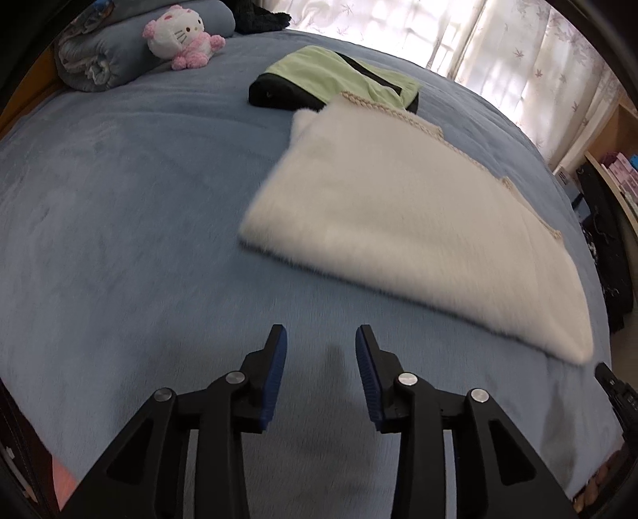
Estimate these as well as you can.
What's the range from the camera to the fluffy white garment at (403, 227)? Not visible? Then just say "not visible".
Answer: 20.8 cm
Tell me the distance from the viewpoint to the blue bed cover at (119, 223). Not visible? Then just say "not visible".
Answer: 16.6 cm
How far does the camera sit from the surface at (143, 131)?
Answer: 23.7 cm
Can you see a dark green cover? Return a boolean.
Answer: false
